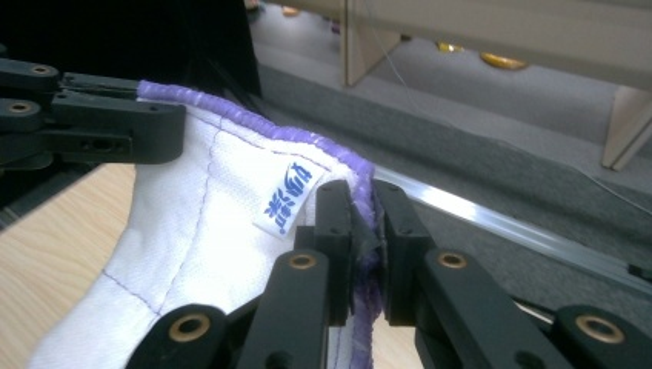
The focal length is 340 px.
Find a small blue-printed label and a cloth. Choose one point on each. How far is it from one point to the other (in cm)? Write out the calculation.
Small blue-printed label: at (274, 219), depth ~ 10.8 cm
Cloth: at (209, 232), depth ~ 12.4 cm
Gap in the image plane ~ 2.7 cm
Depth gap = 12.4 - 10.8 = 1.6 cm
Distance = sqrt(gap in the image plane**2 + depth gap**2) = sqrt(2.7**2 + 1.6**2) = 3.1 cm
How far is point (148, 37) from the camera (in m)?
1.20
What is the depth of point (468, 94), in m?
1.65
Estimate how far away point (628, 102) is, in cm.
134.9
